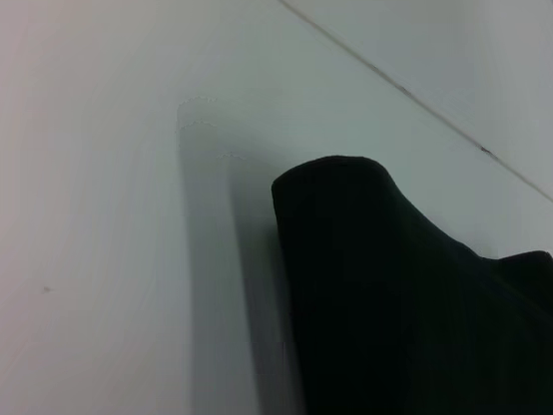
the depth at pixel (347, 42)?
Depth: 13.7 inches.
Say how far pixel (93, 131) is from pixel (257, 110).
Straight line: 3.4 inches.
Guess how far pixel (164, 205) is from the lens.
About 7.7 inches.
